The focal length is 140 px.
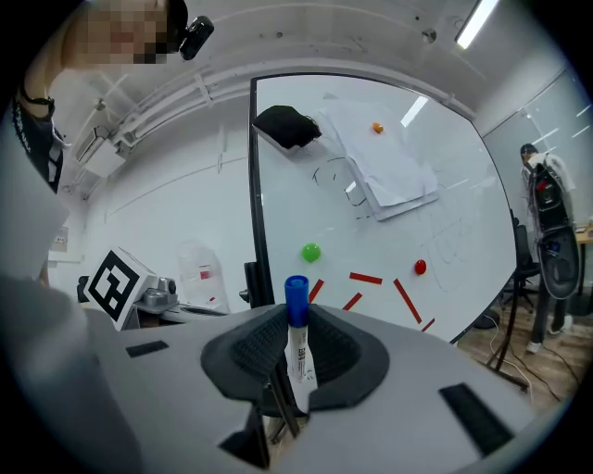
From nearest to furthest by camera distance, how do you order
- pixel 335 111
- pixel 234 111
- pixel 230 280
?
1. pixel 335 111
2. pixel 230 280
3. pixel 234 111

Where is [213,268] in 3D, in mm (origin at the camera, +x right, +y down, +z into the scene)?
(-703, 273, 1035)

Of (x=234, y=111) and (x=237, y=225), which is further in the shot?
(x=234, y=111)

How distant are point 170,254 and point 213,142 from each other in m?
1.33

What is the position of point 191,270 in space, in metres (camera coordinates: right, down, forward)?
(-0.807, 0.269, 0.884)

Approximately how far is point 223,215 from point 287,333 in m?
1.28

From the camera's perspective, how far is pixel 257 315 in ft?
0.28

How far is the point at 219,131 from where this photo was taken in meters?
1.32

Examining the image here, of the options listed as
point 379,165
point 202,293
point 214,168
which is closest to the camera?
point 379,165

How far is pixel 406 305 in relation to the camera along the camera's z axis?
0.21m

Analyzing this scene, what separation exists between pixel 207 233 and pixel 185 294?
0.56 metres

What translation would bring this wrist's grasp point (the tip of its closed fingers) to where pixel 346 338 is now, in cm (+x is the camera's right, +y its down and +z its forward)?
(3.3, 0.2, -4.4)

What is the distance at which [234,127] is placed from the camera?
51.91 inches

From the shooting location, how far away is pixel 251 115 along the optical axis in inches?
10.78

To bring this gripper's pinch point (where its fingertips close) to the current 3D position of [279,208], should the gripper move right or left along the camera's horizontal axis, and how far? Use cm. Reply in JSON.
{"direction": "left", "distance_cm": 2.7}

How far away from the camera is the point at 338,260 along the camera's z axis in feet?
0.75

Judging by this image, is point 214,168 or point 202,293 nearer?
point 202,293

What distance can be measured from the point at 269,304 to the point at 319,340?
0.15m

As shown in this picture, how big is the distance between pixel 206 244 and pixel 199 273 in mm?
286

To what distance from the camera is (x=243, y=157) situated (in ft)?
4.10

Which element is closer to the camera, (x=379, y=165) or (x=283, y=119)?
(x=283, y=119)

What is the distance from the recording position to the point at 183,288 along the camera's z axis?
0.86 metres

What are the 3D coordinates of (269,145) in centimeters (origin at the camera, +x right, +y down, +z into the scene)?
(-6.1, -18.5, 25.8)

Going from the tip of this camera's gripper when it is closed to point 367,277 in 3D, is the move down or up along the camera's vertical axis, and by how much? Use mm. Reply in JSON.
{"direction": "down", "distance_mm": 21}

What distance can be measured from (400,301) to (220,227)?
131.0 cm

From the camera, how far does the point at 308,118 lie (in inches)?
8.40

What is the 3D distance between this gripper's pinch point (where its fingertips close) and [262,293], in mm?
130
